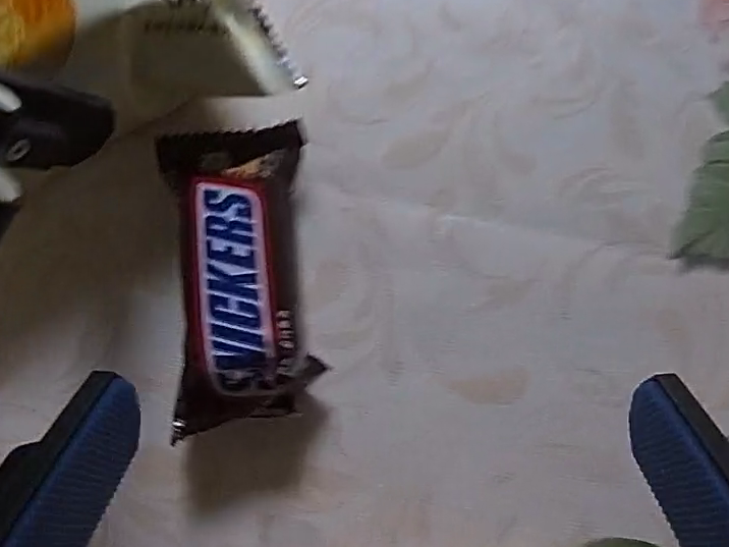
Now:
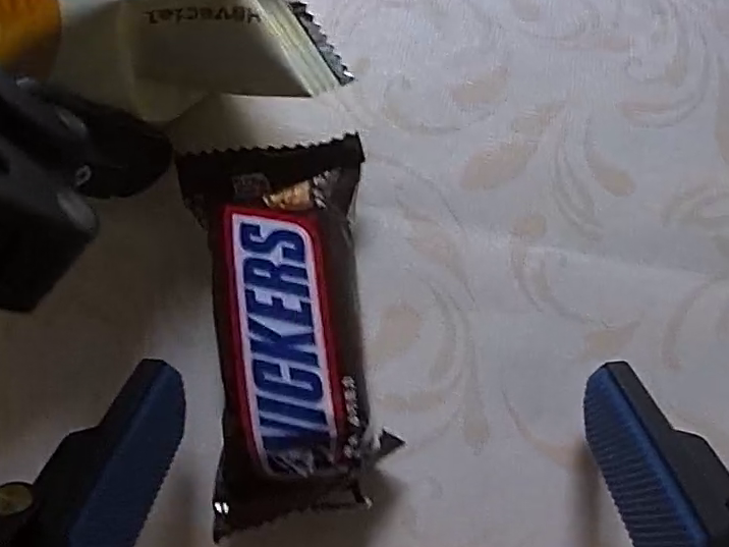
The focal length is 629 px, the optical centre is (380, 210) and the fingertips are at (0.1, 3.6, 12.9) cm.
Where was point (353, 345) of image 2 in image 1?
[291, 289]
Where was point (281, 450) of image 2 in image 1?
[229, 369]
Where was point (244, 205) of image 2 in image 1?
[207, 175]
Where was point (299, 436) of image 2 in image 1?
[243, 357]
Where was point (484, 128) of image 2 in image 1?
[408, 119]
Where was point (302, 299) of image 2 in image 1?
[249, 247]
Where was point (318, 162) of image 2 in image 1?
[267, 143]
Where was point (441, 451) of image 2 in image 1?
[362, 380]
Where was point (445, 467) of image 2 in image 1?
[365, 394]
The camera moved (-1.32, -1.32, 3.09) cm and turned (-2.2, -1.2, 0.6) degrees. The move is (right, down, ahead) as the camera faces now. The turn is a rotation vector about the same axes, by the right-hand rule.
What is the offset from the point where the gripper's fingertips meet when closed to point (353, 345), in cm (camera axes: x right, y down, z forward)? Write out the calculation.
Same point in image 1: (291, 289)
Lens distortion: small
Corrected for the turn = (291, 289) rotated by (2.2, 1.2, -0.6) degrees = (305, 265)
Disparity in y = 265 − 345 = -80 px
Pixels from centre = 265 − 210 = 55 px
Depth = (focal length × move down − pixels from centre × move ahead) / disparity = (629 × (-1.32) − 55 × 3.09) / (-80) = (-830.28 − 169.95) / (-80) = -1000.23 / (-80) = 12.5 cm
Right of the camera = (x − centre x) × depth / focal length = (353 − 380) × 12.5 / 629 = -0.5 cm
Down from the camera = (y − centre y) × depth / focal length = (345 − 210) × 12.5 / 629 = 2.7 cm
Offset = (right, down, depth) − fingertips = (-0.5, 2.7, 12.5) − (0.1, 3.6, 12.9) = (-0.6, -0.9, -0.4) cm
Between the fingers? yes
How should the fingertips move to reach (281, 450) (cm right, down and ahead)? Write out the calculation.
Same point in image 1: (229, 369)
Lens distortion: significant, but it mostly cancels in the depth
Corrected for the turn = (229, 369) rotated by (2.2, 1.2, -0.6) degrees = (246, 344)
Disparity in y = 344 − 450 = -106 px
Pixels from centre = 344 − 210 = 134 px
Depth = (focal length × move down − pixels from centre × move ahead) / disparity = (629 × (-1.32) − 134 × 3.09) / (-106) = (-830.28 − 414.06) / (-106) = -1244.34 / (-106) = 11.7 cm
Right of the camera ≈ -2.0 cm
Down from the camera ≈ 4.8 cm
Offset = (right, down, depth) − fingertips = (-2.0, 4.8, 11.7) − (0.1, 3.6, 12.9) = (-2.1, 1.2, -1.2) cm
Between the fingers? maybe
